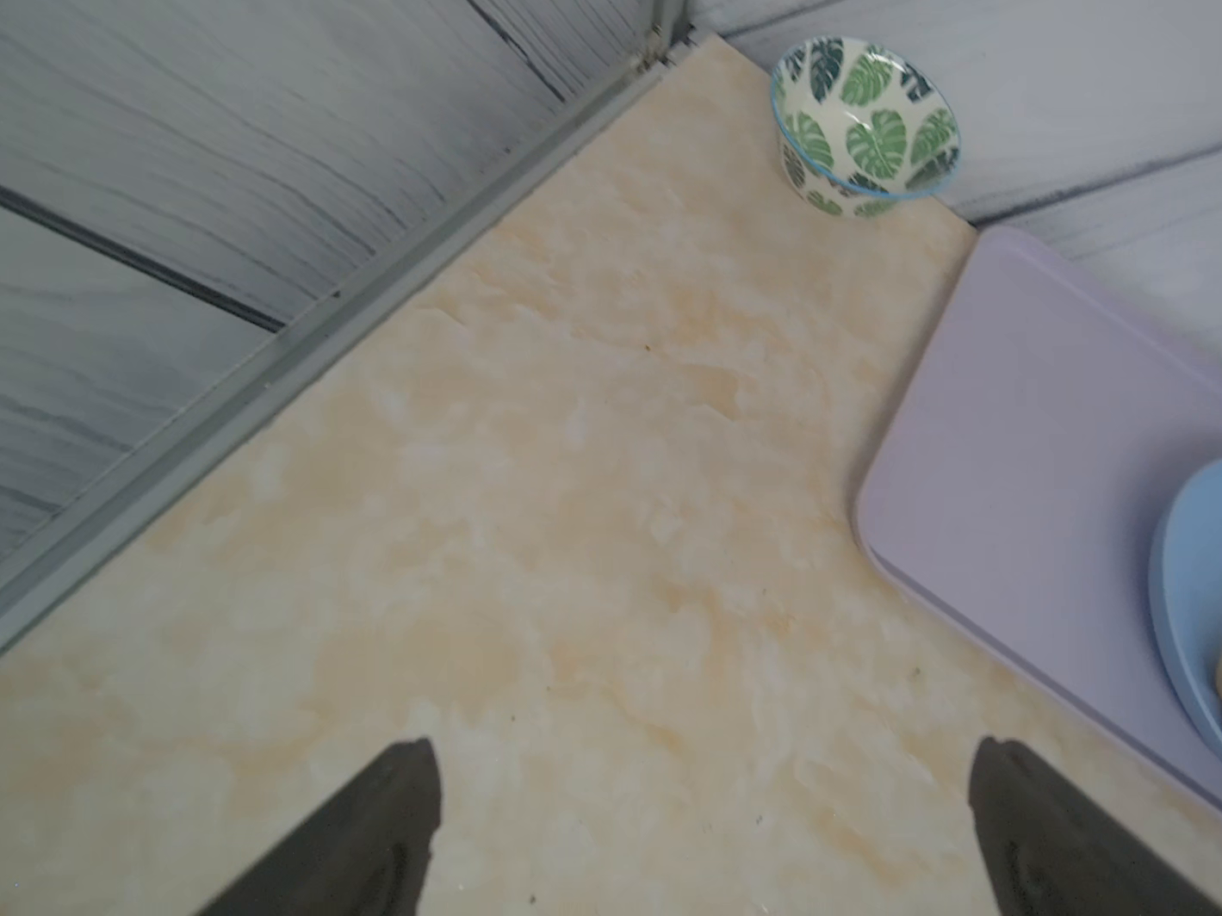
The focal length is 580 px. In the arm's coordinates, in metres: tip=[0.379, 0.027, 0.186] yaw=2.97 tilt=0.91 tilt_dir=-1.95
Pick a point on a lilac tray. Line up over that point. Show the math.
Lilac tray: pixel (1061, 415)
Going straight down, the gripper lands at: (587, 724)
Offset right in the picture ≈ 0.286 m
Offset up in the picture ≈ 0.161 m
Picture right, in the arm's axes = (cos(yaw), sin(yaw)) = (cos(2.97), sin(2.97)) = (-0.985, 0.171)
Picture up, in the arm's axes = (-sin(yaw), cos(yaw)) = (-0.171, -0.985)
Move = offset right · picture right + offset up · picture up = 0.286 · (-0.985, 0.171) + 0.161 · (-0.171, -0.985) = (-0.309, -0.110) m
Target = tip + move = (0.379, 0.027) + (-0.309, -0.110) = (0.070, -0.083) m
Length of the move = √((-0.309)² + (-0.110)²) = 0.328 m
Lined up already (within 0.02 m)? 0.328 ≥ 0.02, so no
